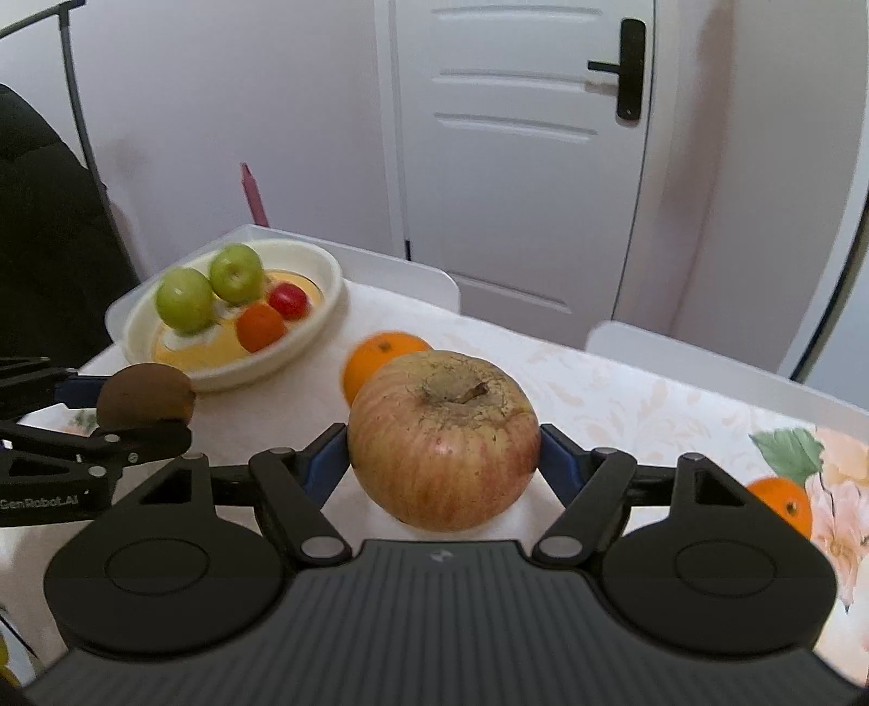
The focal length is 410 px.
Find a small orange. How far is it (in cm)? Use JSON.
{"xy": [384, 346], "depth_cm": 22.9}
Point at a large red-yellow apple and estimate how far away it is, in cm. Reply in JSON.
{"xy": [441, 430], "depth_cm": 11.2}
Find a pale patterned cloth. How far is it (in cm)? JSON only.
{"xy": [602, 403], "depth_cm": 24.9}
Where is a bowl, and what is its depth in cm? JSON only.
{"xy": [278, 253], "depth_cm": 38.3}
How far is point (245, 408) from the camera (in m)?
0.254
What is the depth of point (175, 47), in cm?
54.2
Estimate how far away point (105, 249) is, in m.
0.493
